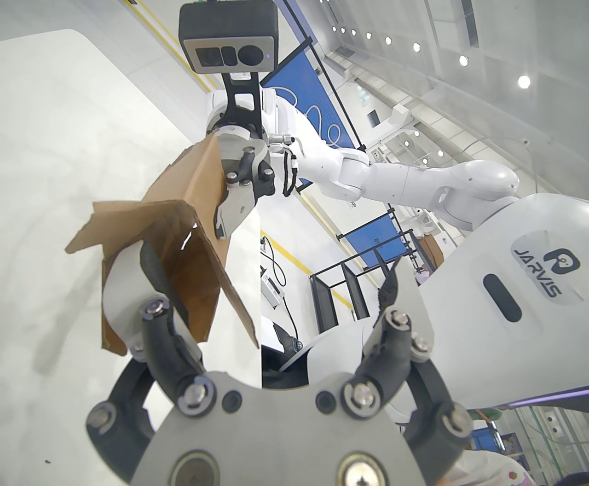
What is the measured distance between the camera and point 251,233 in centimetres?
64.1

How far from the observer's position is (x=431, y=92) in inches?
169.38

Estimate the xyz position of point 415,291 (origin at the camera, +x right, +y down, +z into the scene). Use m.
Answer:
(0.059, 0.020, 0.096)

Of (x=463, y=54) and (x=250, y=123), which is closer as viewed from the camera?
(x=250, y=123)

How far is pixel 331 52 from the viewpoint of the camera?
5.047 meters

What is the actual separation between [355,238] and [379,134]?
2.564m

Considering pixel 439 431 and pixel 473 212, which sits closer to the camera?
pixel 439 431

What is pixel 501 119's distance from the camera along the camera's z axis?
11.157ft

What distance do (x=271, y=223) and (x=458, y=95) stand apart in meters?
4.560

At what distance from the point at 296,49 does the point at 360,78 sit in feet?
11.561

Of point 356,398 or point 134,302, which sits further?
point 134,302

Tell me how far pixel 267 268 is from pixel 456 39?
4.913 metres

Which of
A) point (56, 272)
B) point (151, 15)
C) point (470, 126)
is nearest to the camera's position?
point (56, 272)

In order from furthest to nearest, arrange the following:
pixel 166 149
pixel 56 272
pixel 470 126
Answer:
pixel 470 126, pixel 166 149, pixel 56 272

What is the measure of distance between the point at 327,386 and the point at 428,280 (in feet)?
1.519

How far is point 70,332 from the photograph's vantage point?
0.211 meters

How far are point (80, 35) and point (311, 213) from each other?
338.3cm

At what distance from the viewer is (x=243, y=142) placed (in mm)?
212

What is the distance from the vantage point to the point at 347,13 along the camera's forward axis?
4502 millimetres

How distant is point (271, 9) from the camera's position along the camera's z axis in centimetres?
13.6

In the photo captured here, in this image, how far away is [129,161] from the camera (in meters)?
0.370

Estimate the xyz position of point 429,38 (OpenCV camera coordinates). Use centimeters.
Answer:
(267.1, -376.2, 362.4)

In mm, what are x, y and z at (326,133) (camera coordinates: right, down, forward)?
(603, -1544, 2964)
